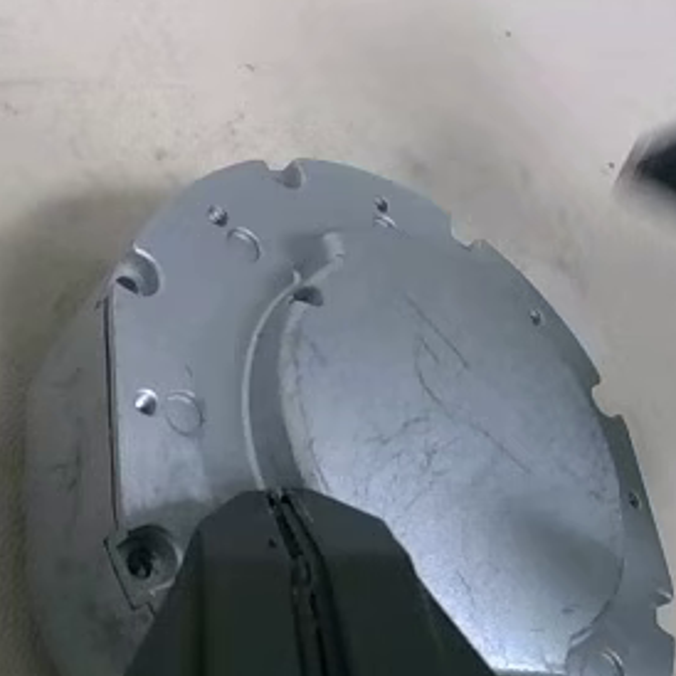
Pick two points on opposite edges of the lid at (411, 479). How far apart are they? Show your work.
Actual span ≈ 8.8 cm
Edges: (28, 414), (655, 521)
Span in pixels = √((655 - 28)² + (521 - 414)²) = 636 px
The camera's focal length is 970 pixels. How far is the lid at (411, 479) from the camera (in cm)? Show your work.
Depth = focal length × actual span / span in pixels = 970 × 8.8 / 636 = 13.4 cm
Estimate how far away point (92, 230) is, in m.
0.155
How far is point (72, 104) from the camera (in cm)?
16.4
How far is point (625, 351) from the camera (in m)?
0.227
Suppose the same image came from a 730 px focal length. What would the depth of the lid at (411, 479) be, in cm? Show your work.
Depth = focal length × actual span / span in pixels = 730 × 8.8 / 636 = 10.1 cm
